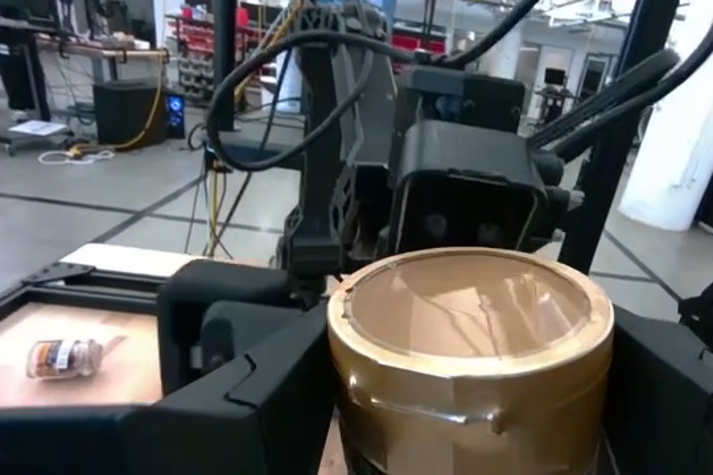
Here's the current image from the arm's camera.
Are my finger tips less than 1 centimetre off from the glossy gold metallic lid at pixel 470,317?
nope
